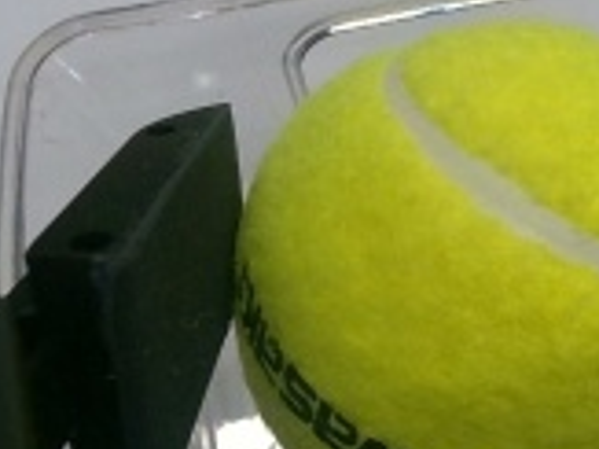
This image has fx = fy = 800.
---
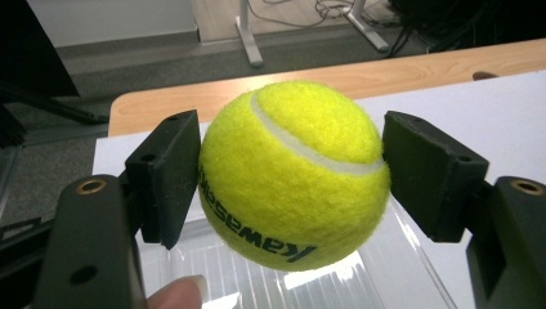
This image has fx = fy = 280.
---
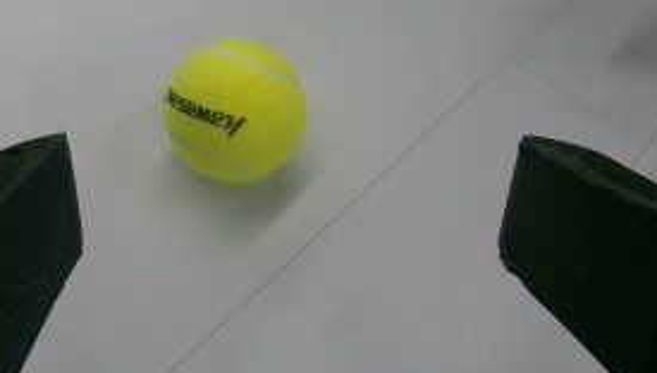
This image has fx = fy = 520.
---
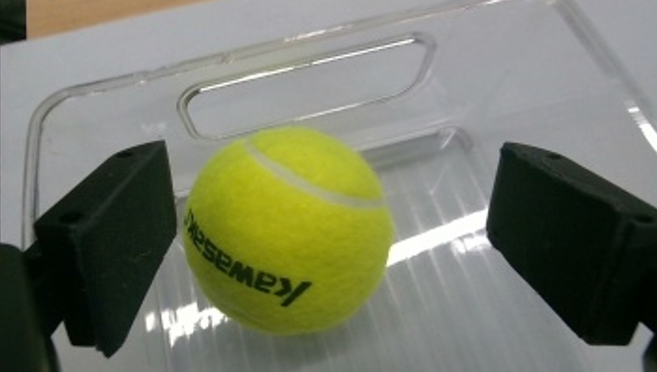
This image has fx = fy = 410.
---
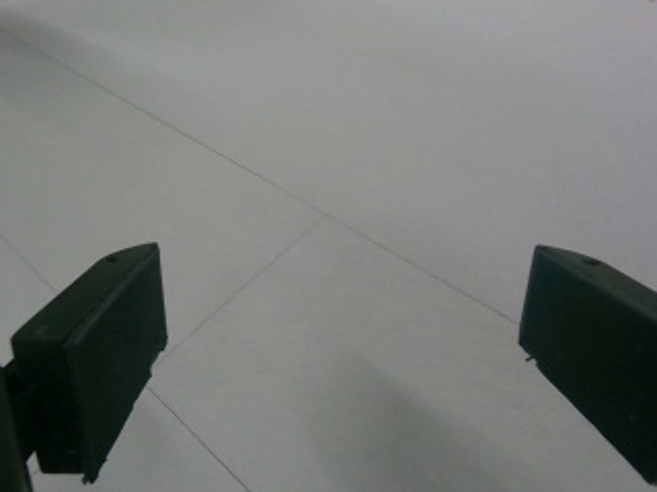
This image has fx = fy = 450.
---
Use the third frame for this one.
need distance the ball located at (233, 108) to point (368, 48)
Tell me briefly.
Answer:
The distance is about 14.3 centimeters.
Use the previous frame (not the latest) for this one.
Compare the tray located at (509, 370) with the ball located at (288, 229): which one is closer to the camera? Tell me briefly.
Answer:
The ball is nearer the lens.
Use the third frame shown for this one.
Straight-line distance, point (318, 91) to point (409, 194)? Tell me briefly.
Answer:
~8.0 centimeters
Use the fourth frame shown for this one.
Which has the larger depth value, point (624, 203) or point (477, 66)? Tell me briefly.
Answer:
Probably point (477, 66).
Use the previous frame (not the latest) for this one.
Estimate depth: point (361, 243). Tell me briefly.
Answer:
It's about 11.2 centimeters away.
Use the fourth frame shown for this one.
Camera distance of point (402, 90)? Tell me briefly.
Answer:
Somewhere near 20.3 centimeters.
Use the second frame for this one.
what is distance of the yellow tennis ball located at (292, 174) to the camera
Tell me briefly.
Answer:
I'd say 7.6 centimeters.
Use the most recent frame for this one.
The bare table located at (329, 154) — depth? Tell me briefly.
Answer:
Roughly 21.1 centimeters from the viewpoint.
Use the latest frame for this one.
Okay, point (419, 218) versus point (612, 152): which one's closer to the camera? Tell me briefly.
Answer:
Point (419, 218), by the look of it.
